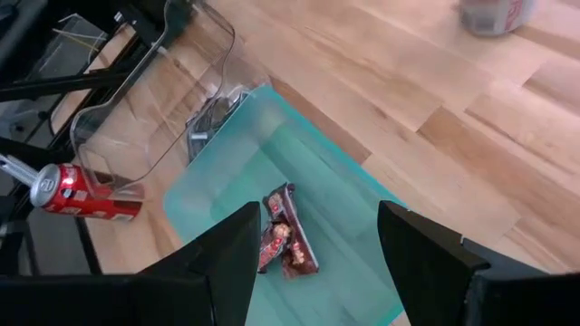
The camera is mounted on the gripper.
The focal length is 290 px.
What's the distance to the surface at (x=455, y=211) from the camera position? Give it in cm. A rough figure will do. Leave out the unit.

27

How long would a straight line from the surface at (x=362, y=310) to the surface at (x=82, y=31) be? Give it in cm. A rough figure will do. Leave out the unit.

308

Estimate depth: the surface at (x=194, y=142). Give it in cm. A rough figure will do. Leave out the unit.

42

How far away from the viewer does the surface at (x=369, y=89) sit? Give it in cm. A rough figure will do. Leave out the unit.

34

